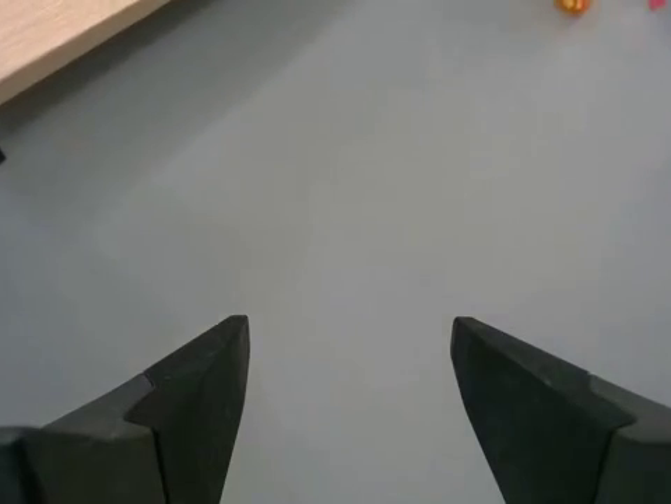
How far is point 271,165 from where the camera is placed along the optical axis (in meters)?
0.265

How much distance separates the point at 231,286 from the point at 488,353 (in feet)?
0.541

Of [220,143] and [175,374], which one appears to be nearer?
[175,374]

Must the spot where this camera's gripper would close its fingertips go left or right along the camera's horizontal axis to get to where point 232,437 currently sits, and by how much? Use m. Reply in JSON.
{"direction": "left", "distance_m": 0.025}

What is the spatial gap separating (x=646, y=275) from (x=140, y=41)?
1.229 ft

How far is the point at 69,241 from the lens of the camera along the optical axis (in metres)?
0.212

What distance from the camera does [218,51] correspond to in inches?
11.14

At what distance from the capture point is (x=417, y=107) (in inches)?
12.65

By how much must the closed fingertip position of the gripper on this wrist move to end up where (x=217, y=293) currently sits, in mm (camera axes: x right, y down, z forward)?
(-64, 1, 118)

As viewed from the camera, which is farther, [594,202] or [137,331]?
[594,202]

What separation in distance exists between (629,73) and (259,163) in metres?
0.367

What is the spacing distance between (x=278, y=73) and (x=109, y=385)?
0.210m

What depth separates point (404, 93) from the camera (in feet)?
1.058

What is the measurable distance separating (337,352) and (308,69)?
18.6 cm

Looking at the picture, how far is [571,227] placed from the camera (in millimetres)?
326

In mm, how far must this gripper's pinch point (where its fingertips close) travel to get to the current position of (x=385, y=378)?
140

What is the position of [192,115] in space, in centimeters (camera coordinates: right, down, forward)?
(-8.4, -7.9, 26.0)

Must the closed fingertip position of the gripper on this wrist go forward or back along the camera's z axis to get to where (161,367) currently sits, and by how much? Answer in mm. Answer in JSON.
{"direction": "back", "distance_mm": 34}

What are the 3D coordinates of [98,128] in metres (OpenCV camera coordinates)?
(-0.129, -0.067, 0.238)

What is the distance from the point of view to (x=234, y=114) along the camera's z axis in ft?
0.886

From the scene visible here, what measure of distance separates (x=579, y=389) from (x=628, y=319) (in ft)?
0.952

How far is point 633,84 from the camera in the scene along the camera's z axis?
1.372 ft

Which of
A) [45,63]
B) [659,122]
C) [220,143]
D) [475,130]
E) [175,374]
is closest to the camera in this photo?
[175,374]

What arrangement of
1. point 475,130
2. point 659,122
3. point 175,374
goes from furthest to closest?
1. point 659,122
2. point 475,130
3. point 175,374

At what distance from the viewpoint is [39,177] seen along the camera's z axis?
0.716 ft

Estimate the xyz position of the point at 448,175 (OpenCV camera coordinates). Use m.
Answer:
(0.074, -0.051, 0.307)

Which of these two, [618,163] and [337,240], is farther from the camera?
[618,163]
